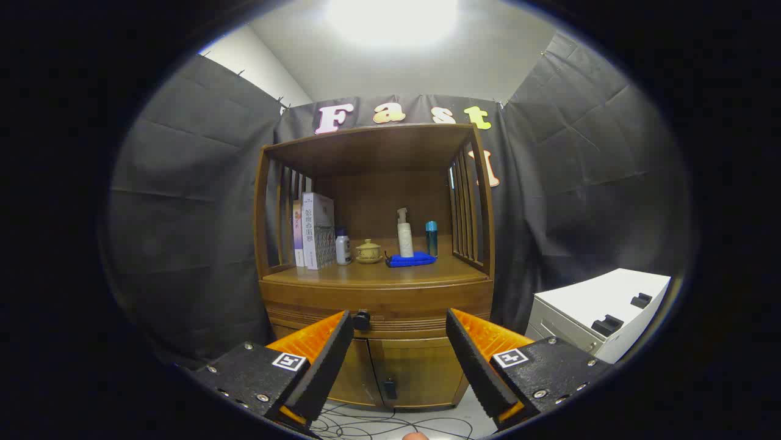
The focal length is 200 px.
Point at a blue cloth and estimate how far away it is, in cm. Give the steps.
Pixel: (421, 258)
Endpoints: (386, 261), (434, 256)
Span in pixels = √((434 - 386)² + (261 - 256)²) = 48 px
Physical span ≈ 13.9 cm
Depth = focal length · physical span / span in pixels = 200 · 13.9 / 48 = 57.9 cm
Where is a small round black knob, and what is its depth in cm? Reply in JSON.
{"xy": [362, 316], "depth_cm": 33.3}
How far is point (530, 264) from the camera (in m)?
0.961
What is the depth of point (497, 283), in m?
1.110
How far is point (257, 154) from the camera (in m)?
0.963
